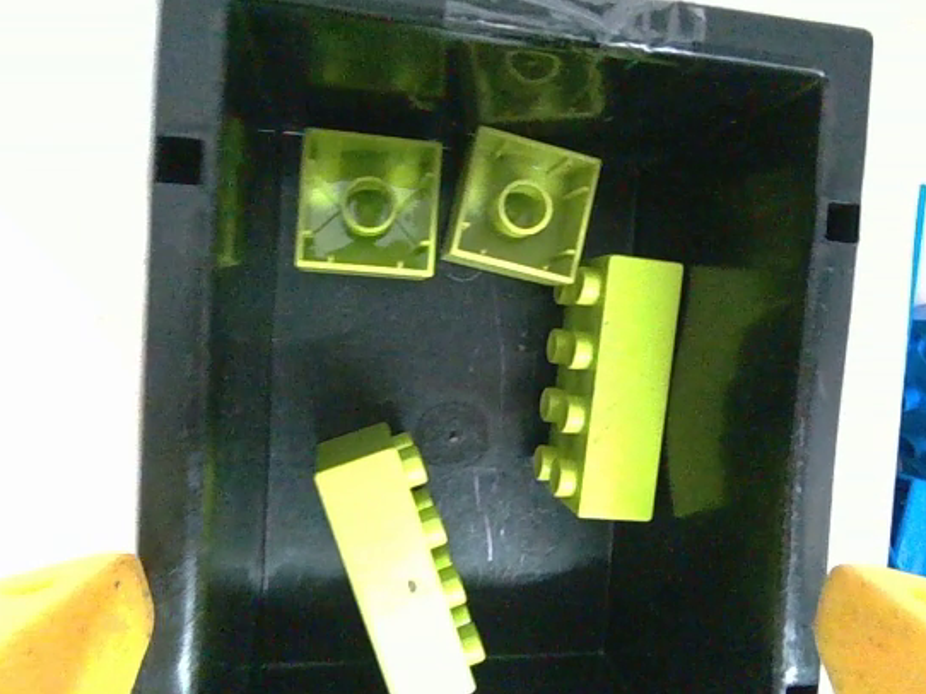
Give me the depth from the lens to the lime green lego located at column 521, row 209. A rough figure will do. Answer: The camera sees the lime green lego located at column 521, row 209 at a depth of 17 centimetres.
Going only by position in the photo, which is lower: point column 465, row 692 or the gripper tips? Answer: In the photo, point column 465, row 692 appears lower than the gripper tips.
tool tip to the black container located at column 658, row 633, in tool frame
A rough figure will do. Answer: For the jaws to reach the black container, they need to travel 4 centimetres right, 7 centimetres down and 5 centimetres forward.
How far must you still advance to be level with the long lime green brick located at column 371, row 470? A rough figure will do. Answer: The gripper's remaining advance to be level with the long lime green brick located at column 371, row 470 is 5 centimetres.
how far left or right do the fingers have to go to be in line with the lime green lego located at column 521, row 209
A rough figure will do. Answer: The lateral offset of the lime green lego located at column 521, row 209 from the gripper fingertips is 1 centimetre right.
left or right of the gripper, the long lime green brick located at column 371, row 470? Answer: In the photo, the long lime green brick located at column 371, row 470 is found to the left of the gripper.
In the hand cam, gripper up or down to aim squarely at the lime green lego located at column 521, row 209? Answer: To face the lime green lego located at column 521, row 209 head-on, the arm should shift in its camera frame up.
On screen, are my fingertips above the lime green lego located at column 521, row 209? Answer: No.
